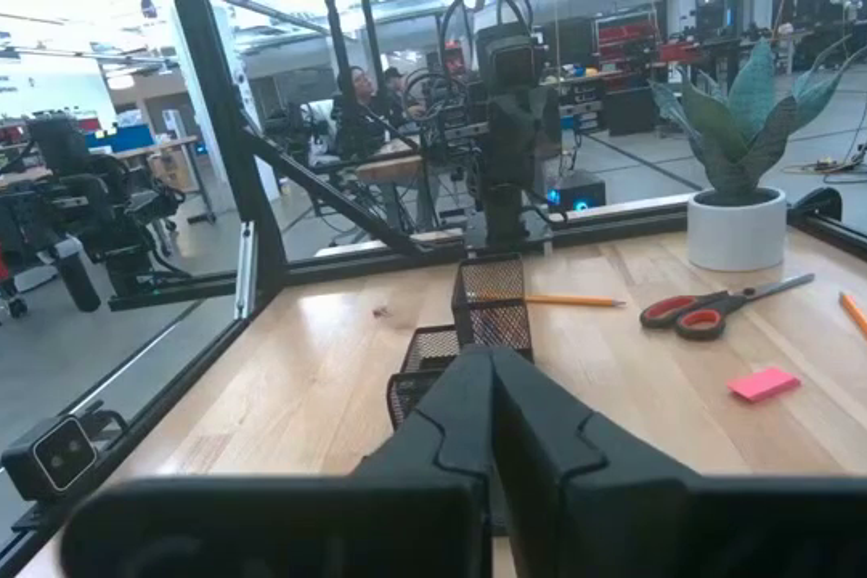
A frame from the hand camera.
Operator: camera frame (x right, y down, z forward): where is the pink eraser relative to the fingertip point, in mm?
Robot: (222, 50, 267)
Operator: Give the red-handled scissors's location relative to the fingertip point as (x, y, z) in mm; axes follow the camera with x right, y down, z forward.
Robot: (222, 4, 376)
